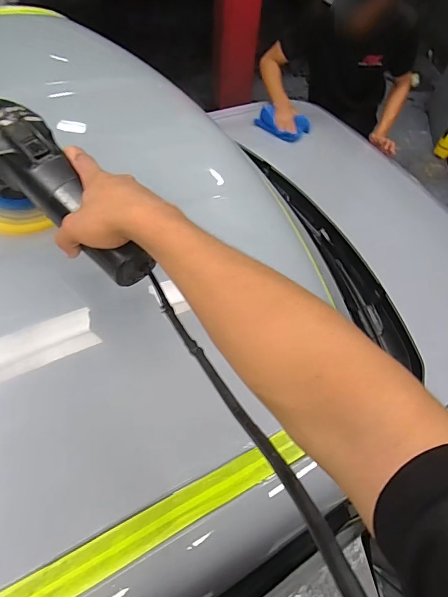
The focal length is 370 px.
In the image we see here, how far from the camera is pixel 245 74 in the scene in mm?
2535

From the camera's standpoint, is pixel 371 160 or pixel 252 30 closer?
pixel 371 160

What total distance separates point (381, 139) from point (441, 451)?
5.221 ft

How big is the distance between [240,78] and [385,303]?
2172 millimetres

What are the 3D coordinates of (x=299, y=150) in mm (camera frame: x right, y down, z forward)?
(290, -571, 1404)

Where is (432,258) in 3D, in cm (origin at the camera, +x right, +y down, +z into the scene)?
(70.8, -13.6, 124.2)

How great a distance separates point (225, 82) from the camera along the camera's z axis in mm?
2555

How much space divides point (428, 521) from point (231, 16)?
2.808 meters

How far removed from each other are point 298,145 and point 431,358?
92.2 cm

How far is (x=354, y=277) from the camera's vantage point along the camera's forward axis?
1.137 m

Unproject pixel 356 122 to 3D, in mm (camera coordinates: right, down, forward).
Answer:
(625, -833, 1724)

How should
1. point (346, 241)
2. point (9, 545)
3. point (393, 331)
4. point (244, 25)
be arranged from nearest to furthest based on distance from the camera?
point (9, 545), point (393, 331), point (346, 241), point (244, 25)

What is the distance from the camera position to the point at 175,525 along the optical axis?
1.135 feet

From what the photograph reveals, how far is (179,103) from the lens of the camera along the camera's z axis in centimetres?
78.6

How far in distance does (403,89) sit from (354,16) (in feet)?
1.293

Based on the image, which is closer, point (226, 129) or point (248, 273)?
point (248, 273)

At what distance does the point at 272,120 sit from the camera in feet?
4.558

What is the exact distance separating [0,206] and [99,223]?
0.784 feet

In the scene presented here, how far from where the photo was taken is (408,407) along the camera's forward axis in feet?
0.638

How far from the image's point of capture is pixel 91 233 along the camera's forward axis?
0.328 metres

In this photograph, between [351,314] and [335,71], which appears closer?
[351,314]

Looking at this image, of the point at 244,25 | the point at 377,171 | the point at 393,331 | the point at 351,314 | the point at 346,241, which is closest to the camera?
the point at 351,314

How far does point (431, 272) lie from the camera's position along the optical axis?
1.252 meters
